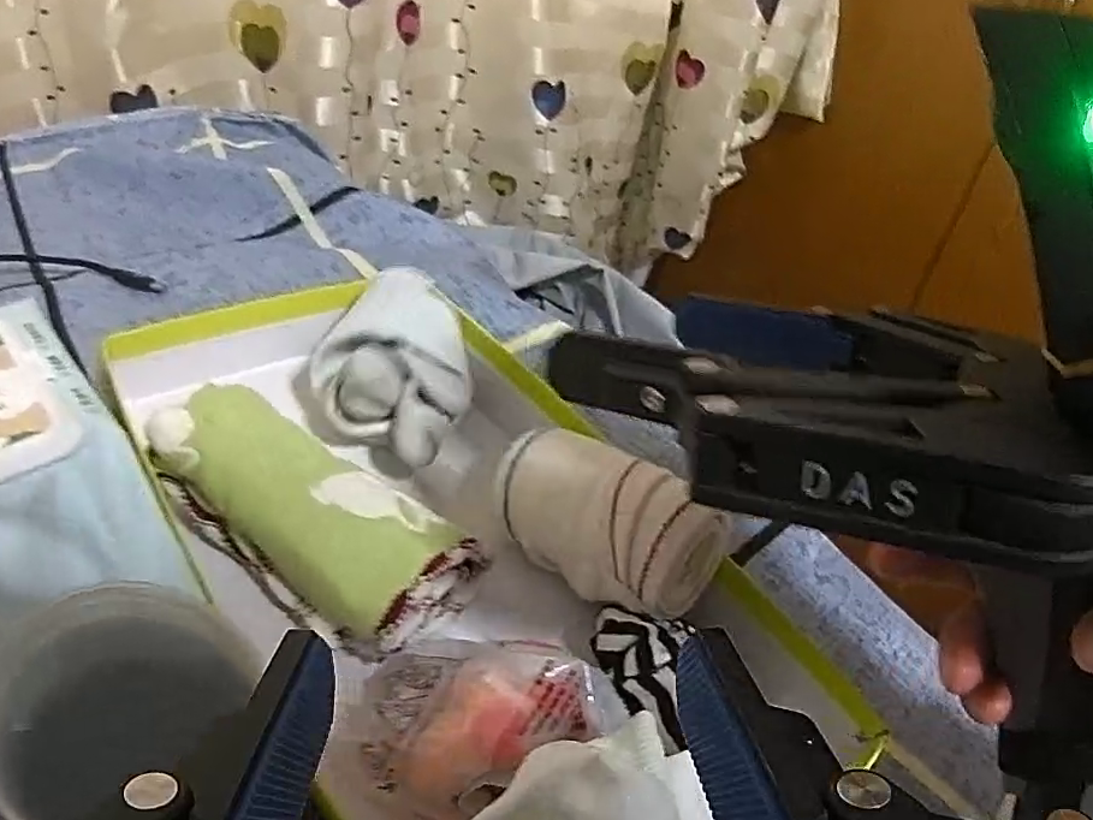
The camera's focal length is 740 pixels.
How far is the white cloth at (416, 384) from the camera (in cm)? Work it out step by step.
Real size ≈ 6.1 cm
Edge pixels: (334, 327), (462, 416)
Size in the image = sqrt((462 - 334)^2 + (416 - 327)^2) = 156 px
Depth = focal length * real size / size in the image = 740 * 6.1 / 156 = 28.9 cm
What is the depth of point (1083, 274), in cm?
9.6
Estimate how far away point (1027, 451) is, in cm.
10.3
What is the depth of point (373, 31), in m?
0.62
